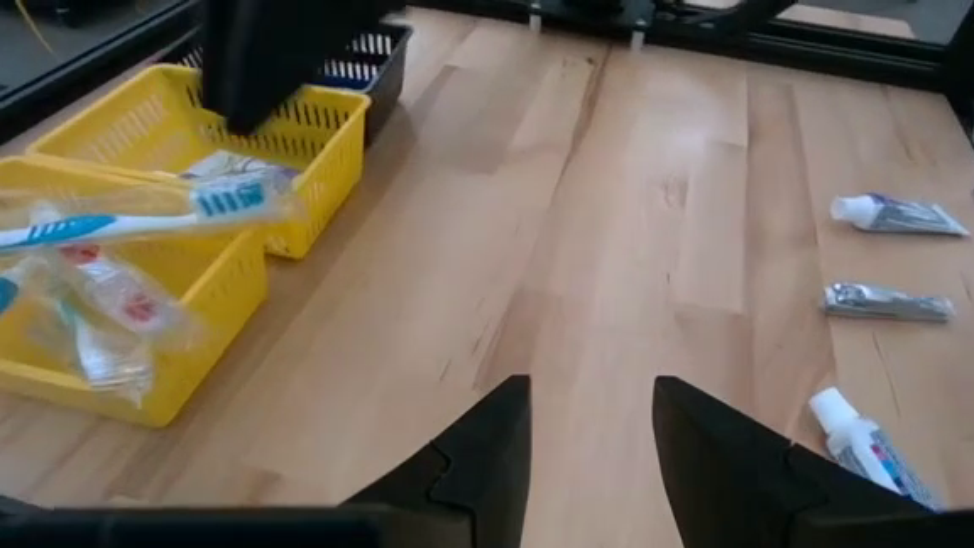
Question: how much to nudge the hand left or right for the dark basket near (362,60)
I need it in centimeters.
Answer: left by 16.2 cm

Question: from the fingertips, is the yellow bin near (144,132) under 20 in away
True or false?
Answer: true

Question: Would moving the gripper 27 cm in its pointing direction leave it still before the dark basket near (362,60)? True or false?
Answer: true

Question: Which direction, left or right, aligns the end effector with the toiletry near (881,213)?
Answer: right

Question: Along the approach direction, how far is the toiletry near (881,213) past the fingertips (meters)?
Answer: 0.276 m

